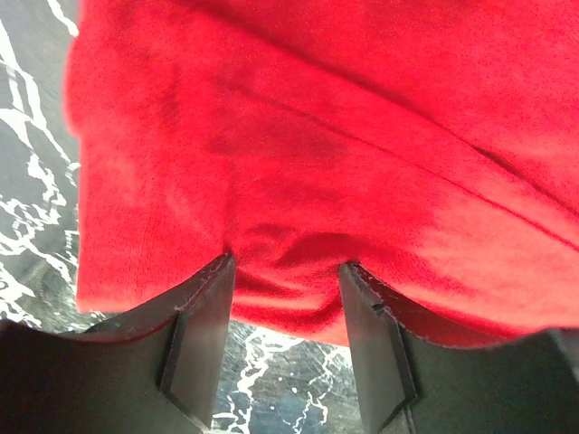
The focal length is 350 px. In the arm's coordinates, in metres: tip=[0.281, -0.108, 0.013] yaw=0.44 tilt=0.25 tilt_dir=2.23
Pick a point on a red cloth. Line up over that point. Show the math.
Red cloth: pixel (302, 137)
Going straight down, the gripper lands at: (286, 266)
Error right in the image ≈ 0.004 m
Error up in the image ≈ 0.056 m
Image right, in the arm's axes = (cos(yaw), sin(yaw)) = (cos(0.44), sin(0.44)) = (0.905, 0.426)
Image up, in the arm's axes = (-sin(yaw), cos(yaw)) = (-0.426, 0.905)
Move = error right · image right + error up · image up = 0.004 · (0.905, 0.426) + 0.056 · (-0.426, 0.905) = (-0.020, 0.052) m
New position = tip + move = (0.281, -0.108) + (-0.020, 0.052) = (0.261, -0.056) m
Length of the move = √((-0.020)² + 0.052²) = 0.056 m
Lined up before the move (within 0.02 m)? 0.056 ≥ 0.02, so no
